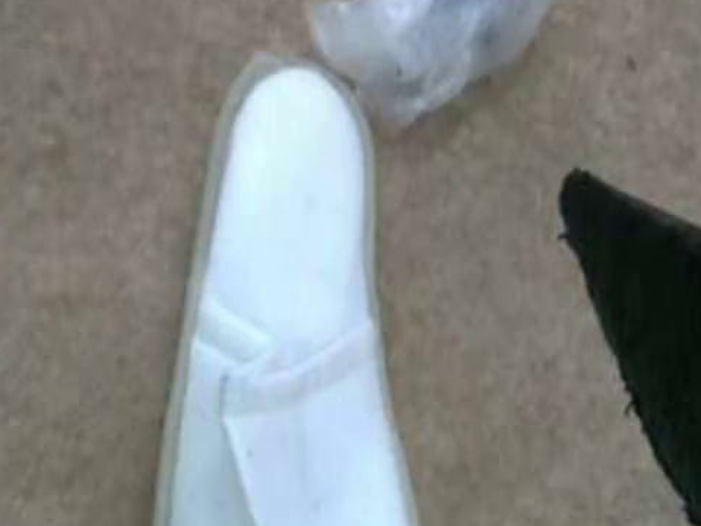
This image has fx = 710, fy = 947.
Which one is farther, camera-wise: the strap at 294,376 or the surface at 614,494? My answer is the surface at 614,494.
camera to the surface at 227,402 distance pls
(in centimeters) 28.9 centimeters from the camera.
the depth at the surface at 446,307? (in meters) Maybe 0.374 meters.
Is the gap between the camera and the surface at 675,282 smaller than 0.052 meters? No.
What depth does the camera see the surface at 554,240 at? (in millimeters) That's 413 millimeters.
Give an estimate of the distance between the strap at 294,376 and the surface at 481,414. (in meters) Straight line: 0.103 meters.
